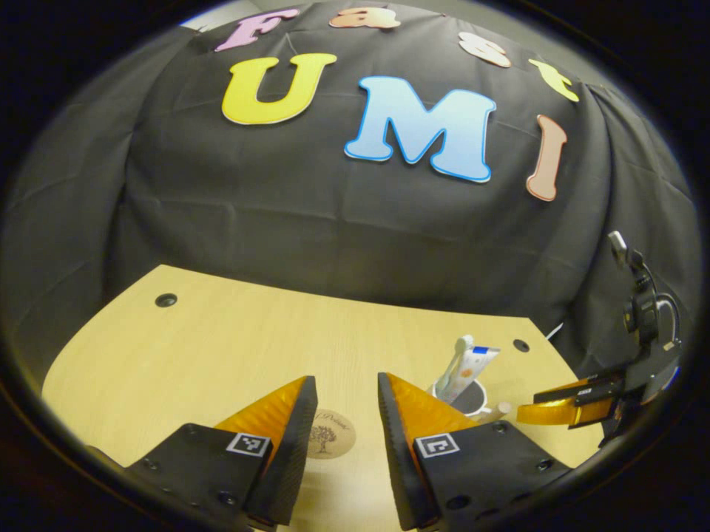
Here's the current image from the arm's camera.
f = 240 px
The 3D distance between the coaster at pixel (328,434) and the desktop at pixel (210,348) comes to 26.4 cm.
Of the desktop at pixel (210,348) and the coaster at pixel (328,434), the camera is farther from the desktop.
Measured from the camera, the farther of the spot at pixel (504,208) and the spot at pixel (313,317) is the spot at pixel (504,208).
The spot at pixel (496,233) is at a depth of 63.4 cm.
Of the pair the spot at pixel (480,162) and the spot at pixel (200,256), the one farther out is the spot at pixel (200,256).
